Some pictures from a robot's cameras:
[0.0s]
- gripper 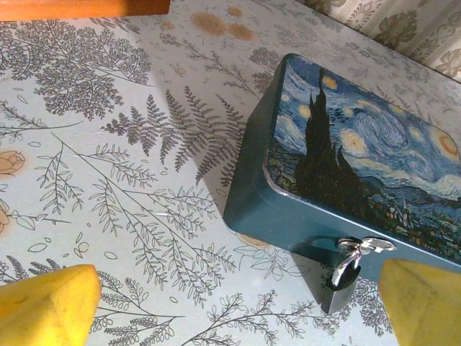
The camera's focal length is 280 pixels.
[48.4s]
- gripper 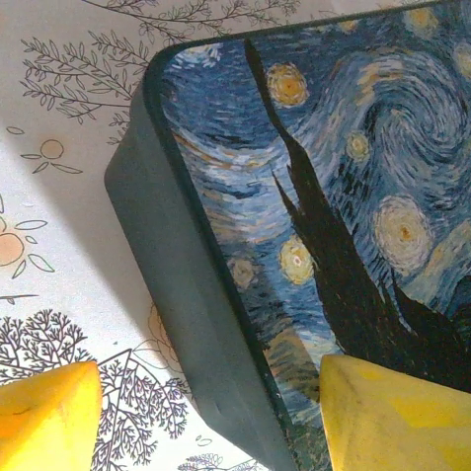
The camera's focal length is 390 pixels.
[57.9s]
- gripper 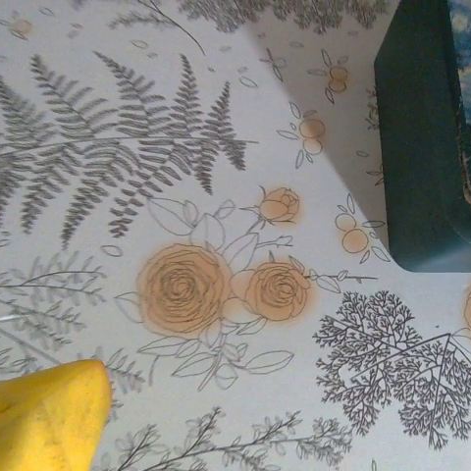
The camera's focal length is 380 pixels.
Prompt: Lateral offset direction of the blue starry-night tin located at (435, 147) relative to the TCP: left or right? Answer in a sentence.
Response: In this image, the blue starry-night tin located at (435, 147) sits on the gripper's right.

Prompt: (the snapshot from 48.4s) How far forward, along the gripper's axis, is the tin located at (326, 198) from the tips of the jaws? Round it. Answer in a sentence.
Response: Only counting the approach direction, the tin located at (326, 198) is forward of the fingertip plane by 3 cm.

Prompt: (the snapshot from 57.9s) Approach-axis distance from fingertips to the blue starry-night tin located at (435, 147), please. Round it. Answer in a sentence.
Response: Along where the gripper points, the separation between its tips and the blue starry-night tin located at (435, 147) is 6 cm.

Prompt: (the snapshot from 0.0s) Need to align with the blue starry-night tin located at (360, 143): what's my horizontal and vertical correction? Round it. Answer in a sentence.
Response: Centering the claw on the blue starry-night tin located at (360, 143) means moving it 9 cm to the right and 1 cm up.

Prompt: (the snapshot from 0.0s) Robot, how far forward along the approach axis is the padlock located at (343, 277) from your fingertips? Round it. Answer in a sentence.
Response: Along the tool axis, the padlock located at (343, 277) sits beyond the tool tip by 7 cm.

